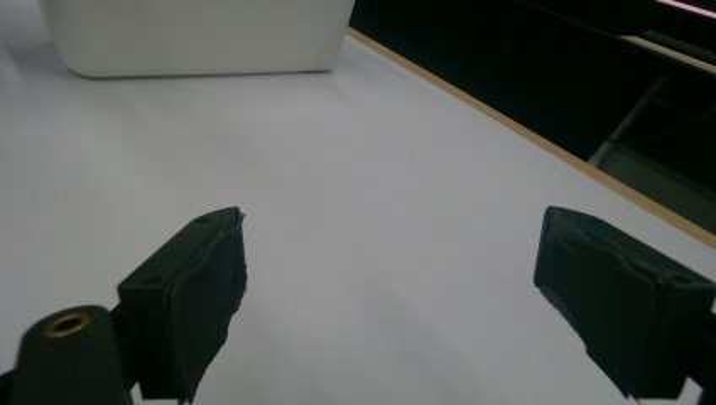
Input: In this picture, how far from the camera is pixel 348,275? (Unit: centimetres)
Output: 20.7 cm.
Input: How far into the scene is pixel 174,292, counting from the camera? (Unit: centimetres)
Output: 6.1 cm.
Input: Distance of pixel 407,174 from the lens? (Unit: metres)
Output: 0.307 m.
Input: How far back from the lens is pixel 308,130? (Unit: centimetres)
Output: 31.9 cm.
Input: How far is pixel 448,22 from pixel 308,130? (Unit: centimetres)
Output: 141.0 cm.
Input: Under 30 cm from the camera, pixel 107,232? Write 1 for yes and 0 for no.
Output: 1
